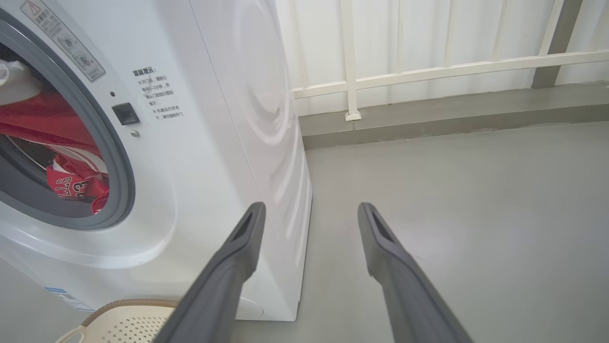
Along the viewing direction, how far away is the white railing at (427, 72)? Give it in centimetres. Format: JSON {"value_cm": 102.2}
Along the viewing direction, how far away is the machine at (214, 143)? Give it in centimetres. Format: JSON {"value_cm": 24.2}
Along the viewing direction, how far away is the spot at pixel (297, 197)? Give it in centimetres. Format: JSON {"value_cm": 59.7}
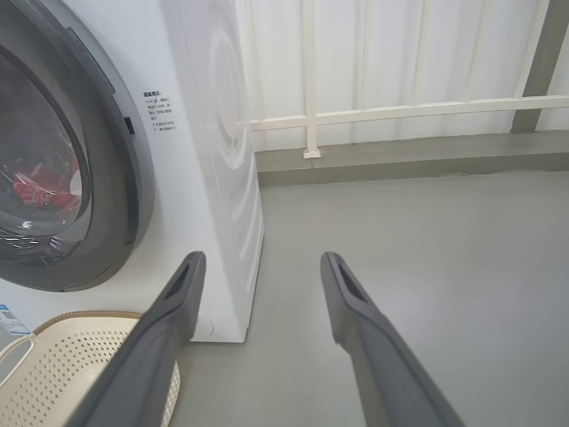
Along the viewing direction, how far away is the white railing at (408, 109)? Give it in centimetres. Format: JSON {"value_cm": 128.0}
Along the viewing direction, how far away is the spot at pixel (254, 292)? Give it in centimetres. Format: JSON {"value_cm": 75.0}
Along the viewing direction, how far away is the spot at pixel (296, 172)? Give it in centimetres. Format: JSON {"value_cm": 127.7}
